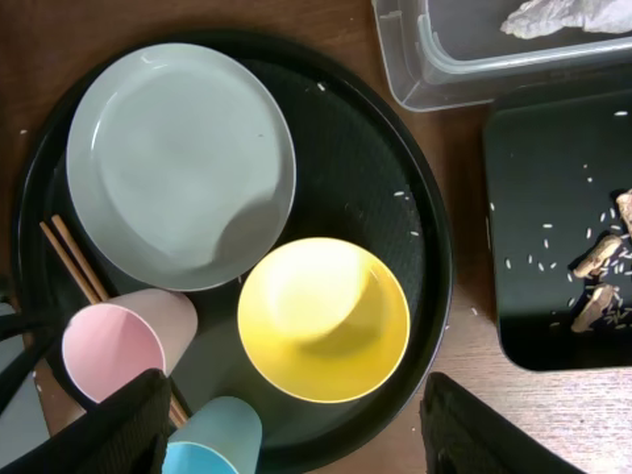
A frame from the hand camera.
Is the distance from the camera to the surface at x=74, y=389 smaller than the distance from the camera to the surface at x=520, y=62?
Nope.

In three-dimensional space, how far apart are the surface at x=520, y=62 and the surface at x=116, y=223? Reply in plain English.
I'd say 31.6 cm.

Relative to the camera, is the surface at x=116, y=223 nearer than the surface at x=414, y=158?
Nope.

